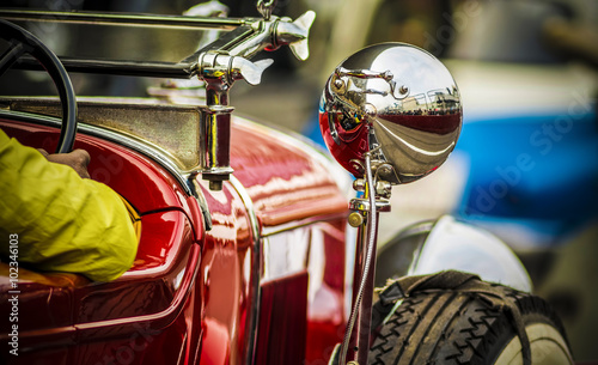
### what is distance of the wheel at <469, 329> to the camera
1: 5 ft
2: 9 ft
3: 3 ft
4: 7 ft
1: 5 ft

